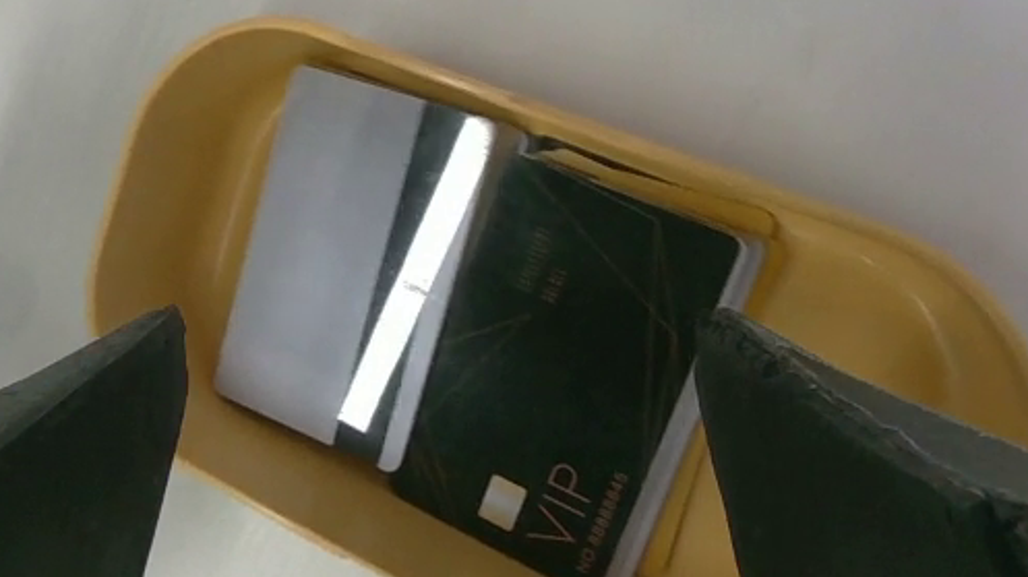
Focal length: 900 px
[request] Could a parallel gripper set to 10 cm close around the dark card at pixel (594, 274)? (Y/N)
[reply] Y
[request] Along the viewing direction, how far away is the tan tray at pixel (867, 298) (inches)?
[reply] 7.1 in
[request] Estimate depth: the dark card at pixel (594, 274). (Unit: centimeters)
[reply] 19.4 cm
